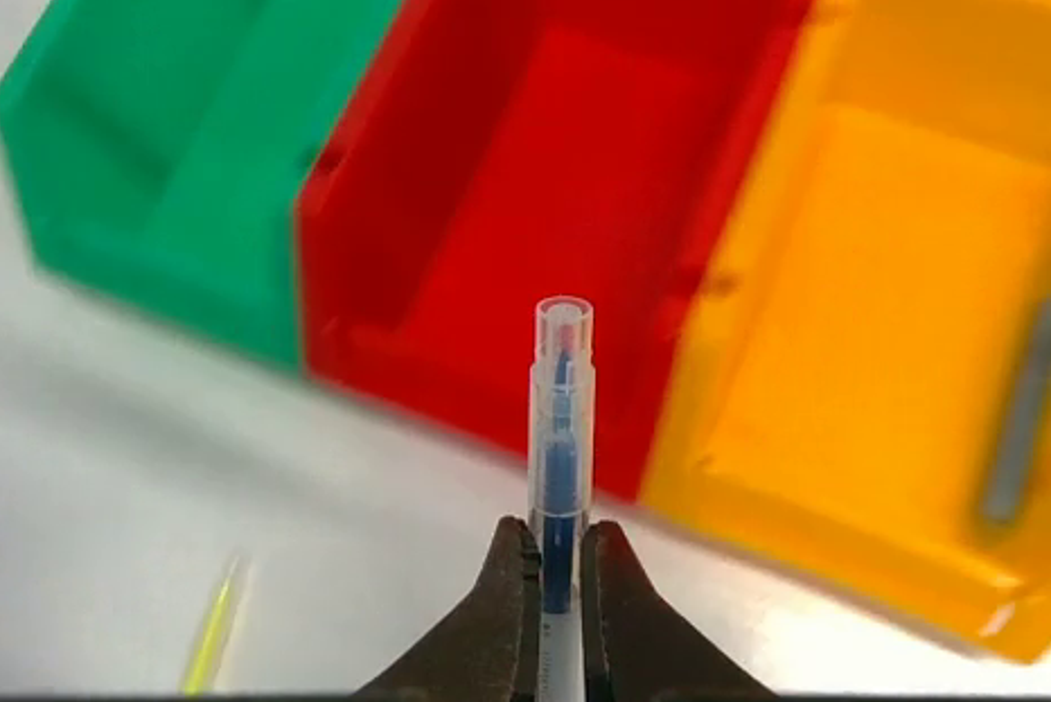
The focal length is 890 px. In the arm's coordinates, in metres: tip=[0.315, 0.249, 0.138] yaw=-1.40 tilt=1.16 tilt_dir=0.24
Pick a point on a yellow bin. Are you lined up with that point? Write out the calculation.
Yellow bin: at (982, 113)
Spot straight below the gripper: (642, 611)
Error right in the image ≈ 0.122 m
Error up in the image ≈ 0.158 m
Image right, in the arm's axes = (cos(yaw), sin(yaw)) = (cos(-1.40), sin(-1.40)) = (0.170, -0.985)
Image up, in the arm's axes = (-sin(yaw), cos(yaw)) = (0.985, 0.170)
Move = error right × image right + error up × image up = 0.122 × (0.170, -0.985) + 0.158 × (0.985, 0.170) = (0.176, -0.093) m
New position = tip + move = (0.315, 0.249) + (0.176, -0.093) = (0.491, 0.156) m
Distance to move = √(0.176² + (-0.093)²) = 0.199 m
Lined up (within 0.02 m)? 0.199 ≥ 0.02, so no
